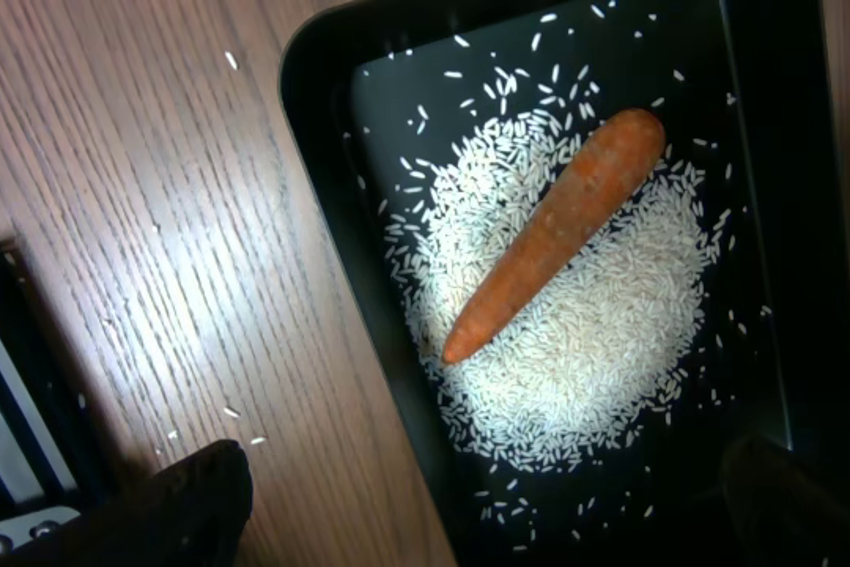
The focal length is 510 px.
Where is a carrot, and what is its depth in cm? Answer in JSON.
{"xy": [614, 159], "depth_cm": 19.4}
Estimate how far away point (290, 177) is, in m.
0.211
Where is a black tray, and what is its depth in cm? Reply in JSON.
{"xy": [743, 46], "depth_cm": 20.8}
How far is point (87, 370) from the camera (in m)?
0.222
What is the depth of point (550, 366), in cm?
23.9
